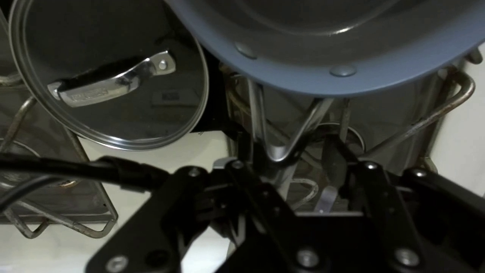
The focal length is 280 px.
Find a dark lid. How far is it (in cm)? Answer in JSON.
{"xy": [114, 121], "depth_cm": 28.7}
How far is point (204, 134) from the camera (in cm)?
30.4
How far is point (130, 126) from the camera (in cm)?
28.8
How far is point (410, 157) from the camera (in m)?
0.297
